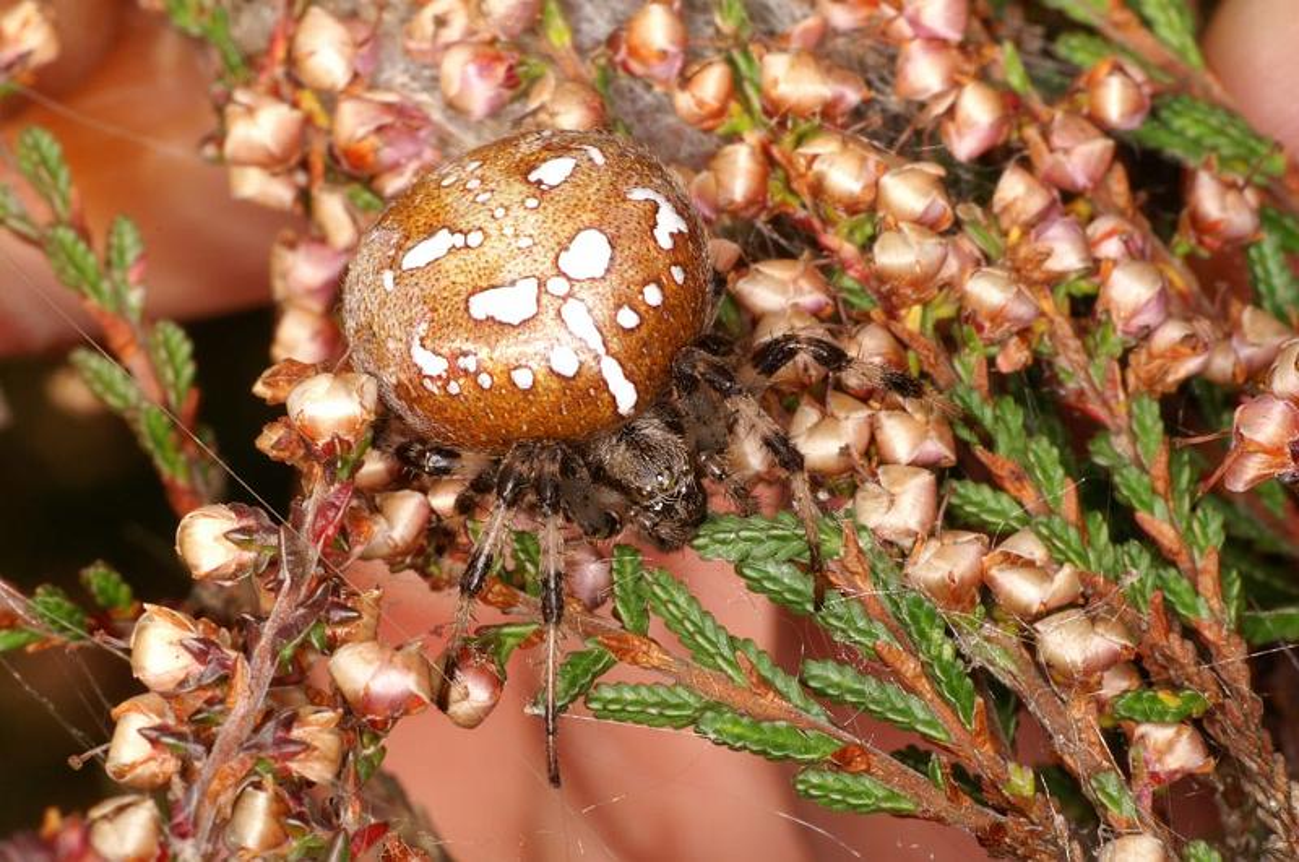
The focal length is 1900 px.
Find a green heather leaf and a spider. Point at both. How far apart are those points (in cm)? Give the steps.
Green heather leaf: at (765, 737), depth ≈ 6.6 cm
Spider: at (562, 351), depth ≈ 7.1 cm
Offset across the image ≈ 1.5 cm
Depth offset = 7.1 - 6.6 = 0.5 cm
Distance = √(offset across the image² + depth offset²) = √(1.5² + 0.5²) = 1.6 cm
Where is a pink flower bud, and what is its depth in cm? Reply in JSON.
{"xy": [382, 679], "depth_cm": 6.4}
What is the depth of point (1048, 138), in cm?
7.7
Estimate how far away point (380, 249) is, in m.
0.075
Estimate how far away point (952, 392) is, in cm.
7.3
